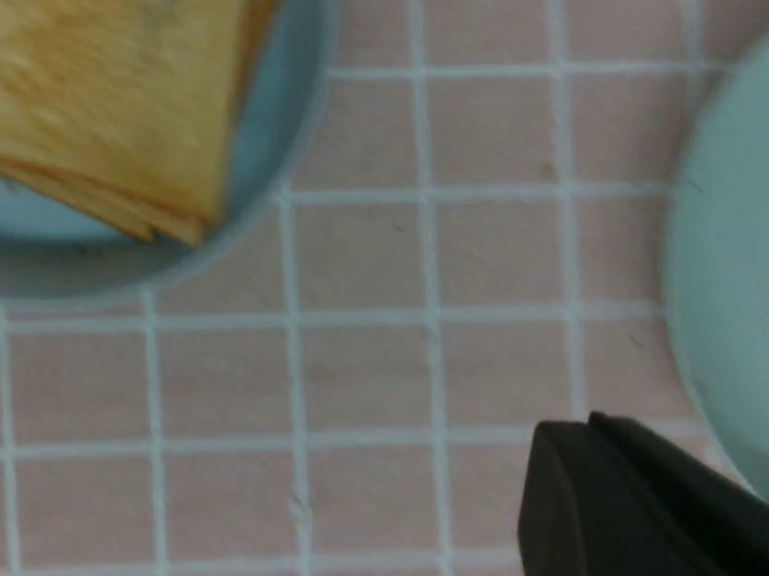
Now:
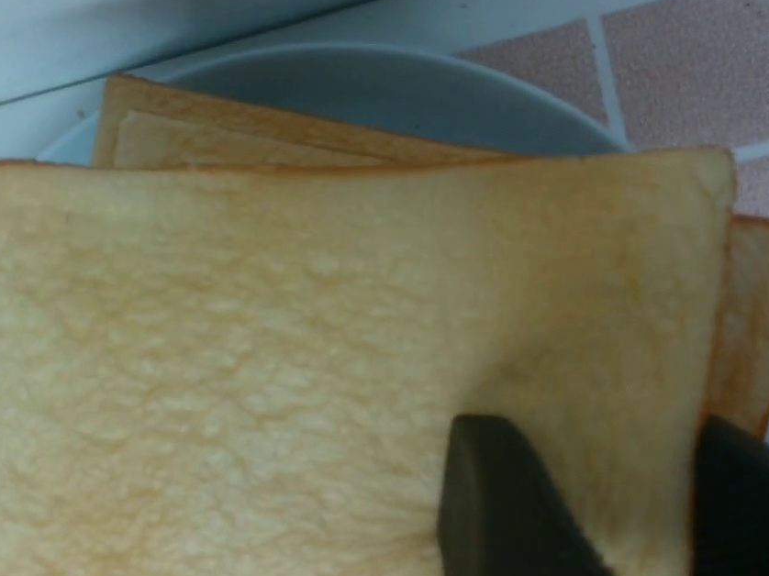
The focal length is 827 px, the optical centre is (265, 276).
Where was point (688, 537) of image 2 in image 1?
on the gripper
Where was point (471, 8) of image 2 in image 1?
out of view
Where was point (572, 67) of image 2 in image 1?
out of view
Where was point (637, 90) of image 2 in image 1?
out of view
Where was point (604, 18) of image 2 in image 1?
out of view
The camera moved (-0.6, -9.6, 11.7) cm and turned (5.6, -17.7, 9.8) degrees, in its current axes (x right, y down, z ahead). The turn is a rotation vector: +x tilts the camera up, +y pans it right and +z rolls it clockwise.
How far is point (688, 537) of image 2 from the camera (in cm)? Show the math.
Match in image 1: it moves with the camera, so can't triangulate
Estimated depth ~ 10.4 cm
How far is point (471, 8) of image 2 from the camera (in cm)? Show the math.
Match in image 1: out of view, so can't triangulate
Estimated depth ~ 19.3 cm
